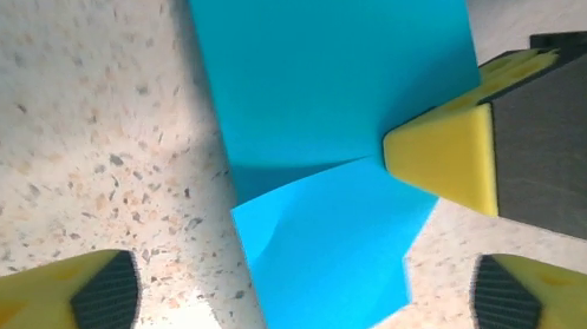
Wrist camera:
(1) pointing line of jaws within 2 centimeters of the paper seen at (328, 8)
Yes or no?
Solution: No
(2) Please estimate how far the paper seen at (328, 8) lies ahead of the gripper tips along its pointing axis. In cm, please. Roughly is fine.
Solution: About 9 centimeters
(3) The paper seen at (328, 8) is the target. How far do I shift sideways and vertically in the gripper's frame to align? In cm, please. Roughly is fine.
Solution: 1 centimeter to the right; 3 centimeters up
